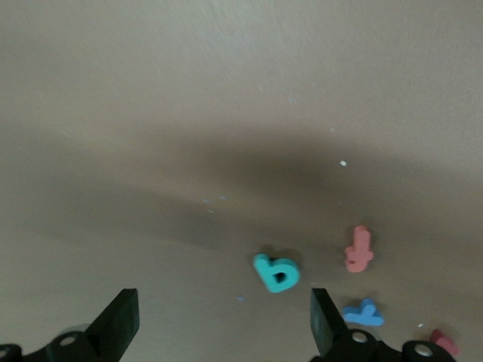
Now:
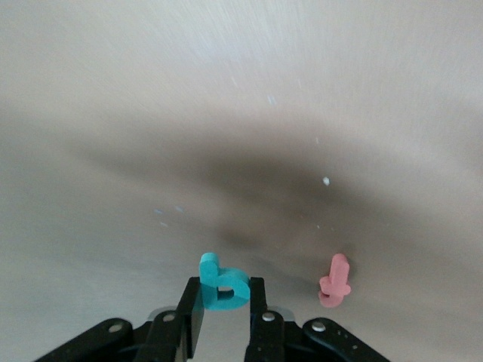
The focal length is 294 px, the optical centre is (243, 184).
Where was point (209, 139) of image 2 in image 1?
[243, 138]
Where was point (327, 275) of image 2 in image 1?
[352, 245]
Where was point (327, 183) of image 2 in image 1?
[344, 165]
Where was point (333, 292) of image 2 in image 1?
[358, 258]
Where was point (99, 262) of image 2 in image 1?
[160, 247]
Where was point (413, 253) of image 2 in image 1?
[425, 220]
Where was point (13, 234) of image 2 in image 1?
[92, 228]
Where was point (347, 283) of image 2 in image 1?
[370, 250]
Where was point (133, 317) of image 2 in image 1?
[190, 292]
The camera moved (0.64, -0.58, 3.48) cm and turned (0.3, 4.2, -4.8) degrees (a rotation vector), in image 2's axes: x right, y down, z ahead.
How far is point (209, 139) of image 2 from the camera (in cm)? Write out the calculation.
Match in image 1: (243, 138)
Lens distortion: small
Without the rotation = (243, 138) rotated by (-0.3, -4.2, 4.8) degrees = (225, 139)
Shift in x = 225 - 209 = 16 px
Pixels from centre = 225 - 243 = -18 px
Depth = (focal length * move right - pixels from centre * move ahead) / shift = (294 * 0.64 - (-18) * 3.48) / 16 = (188.16 - (-62.64)) / 16 = 250.8 / 16 = 15.7 cm
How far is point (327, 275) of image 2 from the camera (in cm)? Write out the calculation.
Match in image 1: (352, 245)
Lens distortion: small
Without the rotation = (352, 245) rotated by (-0.3, -4.2, 4.8) degrees = (323, 253)
Shift in y = 253 - 275 = -22 px
Pixels from centre = 253 - 184 = 69 px
Depth = (focal length * move down - pixels from centre * move ahead) / shift = (294 * (-0.58) - 69 * 3.48) / (-22) = (-170.52 - 240.12) / (-22) = -410.64 / (-22) = 18.7 cm
